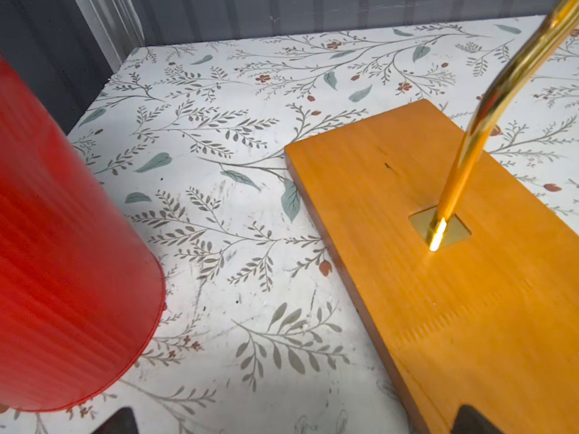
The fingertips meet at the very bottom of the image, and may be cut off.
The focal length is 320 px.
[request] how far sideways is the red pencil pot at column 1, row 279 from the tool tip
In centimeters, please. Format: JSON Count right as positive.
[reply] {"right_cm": -9.8}
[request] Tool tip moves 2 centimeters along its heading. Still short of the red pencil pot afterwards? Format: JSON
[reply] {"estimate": true}
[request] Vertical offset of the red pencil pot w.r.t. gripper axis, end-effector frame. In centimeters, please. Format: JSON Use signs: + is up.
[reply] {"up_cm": 2.9}
